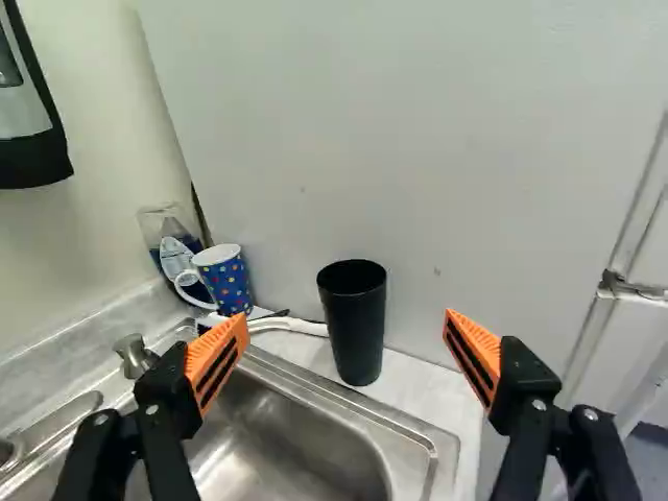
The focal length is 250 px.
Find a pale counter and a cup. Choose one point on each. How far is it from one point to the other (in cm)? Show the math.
Pale counter: pixel (412, 396), depth ≈ 34.8 cm
Cup: pixel (353, 334), depth ≈ 31.7 cm
Offset across the image ≈ 12.8 cm
Depth offset = 34.8 - 31.7 = 3.1 cm
Total distance = √(offset across the image² + depth offset²) = √(12.8² + 3.1²) = 13.2 cm
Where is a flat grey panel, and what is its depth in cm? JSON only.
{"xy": [470, 158], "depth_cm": 25.5}
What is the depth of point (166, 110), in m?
0.489
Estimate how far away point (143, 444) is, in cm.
9.1
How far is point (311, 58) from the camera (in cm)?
29.0
